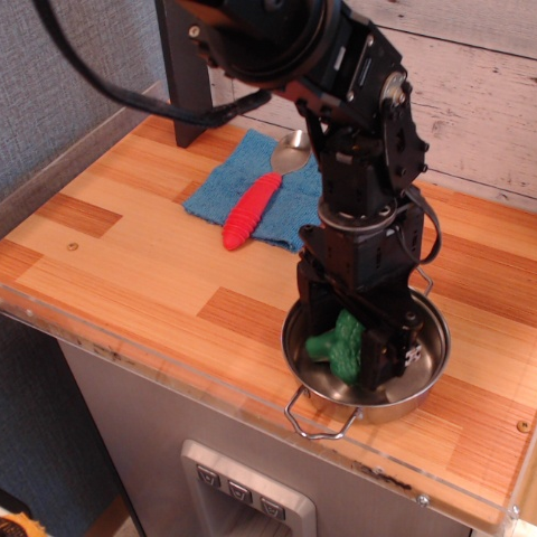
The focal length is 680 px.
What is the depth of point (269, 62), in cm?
21.6
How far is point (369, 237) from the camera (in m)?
0.342
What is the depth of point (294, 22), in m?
0.214
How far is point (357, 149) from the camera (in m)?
0.318
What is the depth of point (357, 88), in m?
0.260
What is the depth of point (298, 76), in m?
0.229
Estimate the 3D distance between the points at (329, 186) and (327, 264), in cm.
5.7
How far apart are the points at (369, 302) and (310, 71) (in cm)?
15.7
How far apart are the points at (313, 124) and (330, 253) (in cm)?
7.5
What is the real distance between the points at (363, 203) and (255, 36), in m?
0.133
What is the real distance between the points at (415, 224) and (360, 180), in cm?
5.3
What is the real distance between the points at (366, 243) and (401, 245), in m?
0.026
